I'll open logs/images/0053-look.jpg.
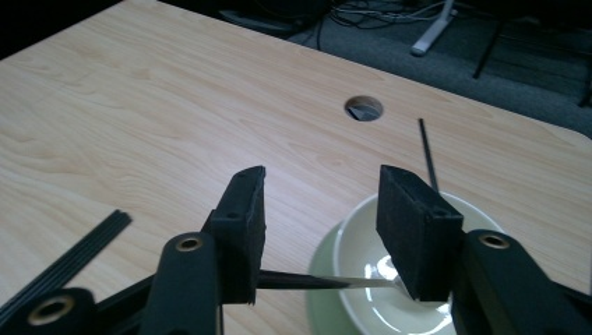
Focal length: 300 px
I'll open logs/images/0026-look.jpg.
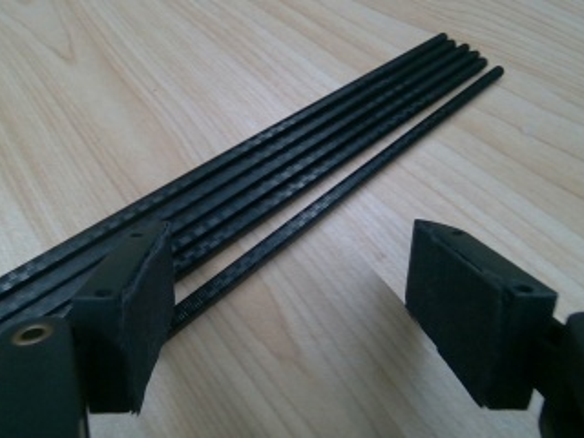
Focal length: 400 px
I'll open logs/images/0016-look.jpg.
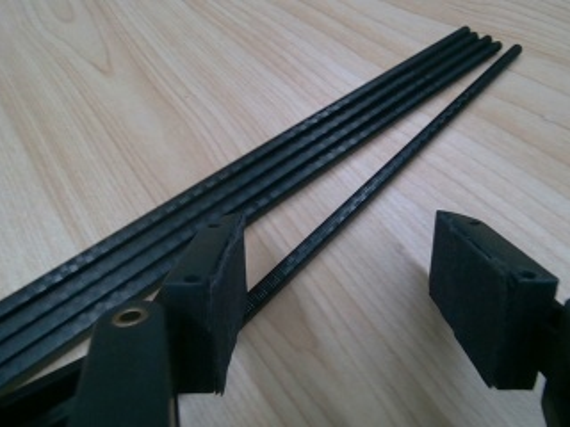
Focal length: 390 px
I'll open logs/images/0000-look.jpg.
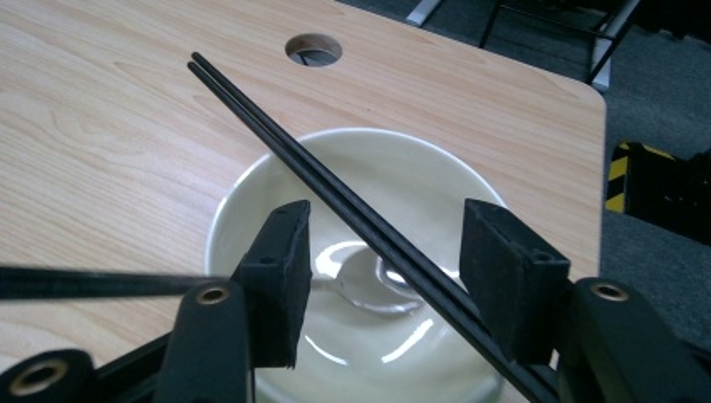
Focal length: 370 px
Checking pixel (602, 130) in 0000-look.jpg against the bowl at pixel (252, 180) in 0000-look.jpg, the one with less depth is the bowl at pixel (252, 180) in 0000-look.jpg.
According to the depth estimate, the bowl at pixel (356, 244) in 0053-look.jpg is 22.8 centimetres from the camera.
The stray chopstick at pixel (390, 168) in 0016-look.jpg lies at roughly 12.6 centimetres from the camera.
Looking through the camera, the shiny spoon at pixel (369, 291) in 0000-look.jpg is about 16.9 centimetres away.
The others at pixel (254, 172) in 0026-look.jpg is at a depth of 12.7 centimetres.
